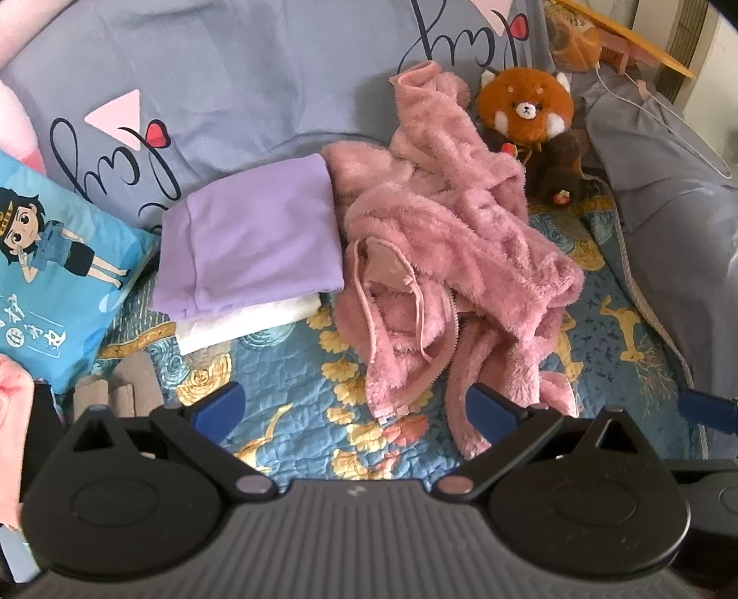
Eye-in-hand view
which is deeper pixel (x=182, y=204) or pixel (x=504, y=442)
pixel (x=182, y=204)
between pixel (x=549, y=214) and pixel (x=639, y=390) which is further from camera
pixel (x=549, y=214)
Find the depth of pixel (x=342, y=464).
38.5 cm
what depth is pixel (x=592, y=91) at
50.2 cm
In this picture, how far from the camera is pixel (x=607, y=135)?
48.8 cm
